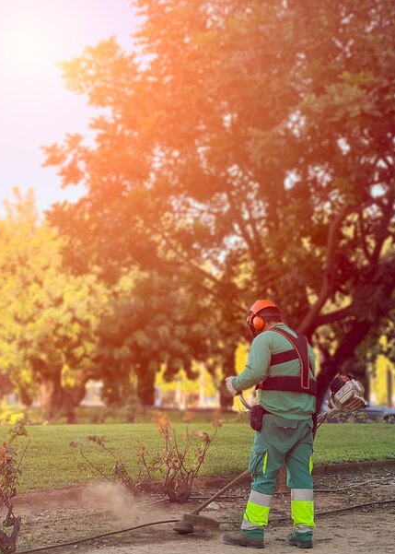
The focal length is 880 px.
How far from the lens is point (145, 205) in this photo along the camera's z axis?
23159mm

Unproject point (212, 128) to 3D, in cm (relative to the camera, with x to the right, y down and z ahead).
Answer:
(38, -386, 2291)

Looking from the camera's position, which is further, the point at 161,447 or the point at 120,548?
the point at 161,447

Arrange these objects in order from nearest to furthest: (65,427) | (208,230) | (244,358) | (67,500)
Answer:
(67,500) → (65,427) → (208,230) → (244,358)

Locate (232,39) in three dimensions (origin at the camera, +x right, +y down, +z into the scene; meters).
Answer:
(0.84, -5.69, 21.09)

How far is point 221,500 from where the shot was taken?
8.97 metres

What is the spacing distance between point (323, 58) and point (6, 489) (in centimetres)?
1661

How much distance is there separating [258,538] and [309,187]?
706 inches

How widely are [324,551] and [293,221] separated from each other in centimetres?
1573

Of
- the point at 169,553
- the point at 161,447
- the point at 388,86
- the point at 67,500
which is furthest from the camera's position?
the point at 388,86

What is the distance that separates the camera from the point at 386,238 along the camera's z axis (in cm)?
2353

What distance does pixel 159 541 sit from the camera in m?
7.06

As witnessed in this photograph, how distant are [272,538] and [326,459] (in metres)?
3.94

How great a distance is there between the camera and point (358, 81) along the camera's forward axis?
19.6 m

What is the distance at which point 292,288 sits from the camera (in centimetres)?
2165

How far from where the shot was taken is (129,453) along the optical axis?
10.7m

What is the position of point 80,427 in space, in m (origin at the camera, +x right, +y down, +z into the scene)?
(-2.07, 2.65, 15.58)

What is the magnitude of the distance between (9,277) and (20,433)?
29.1 meters

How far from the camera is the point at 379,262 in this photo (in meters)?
24.0

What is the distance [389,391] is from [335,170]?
34772mm

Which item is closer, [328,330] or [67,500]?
[67,500]

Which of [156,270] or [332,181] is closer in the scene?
[332,181]

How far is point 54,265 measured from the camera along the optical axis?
35480 mm
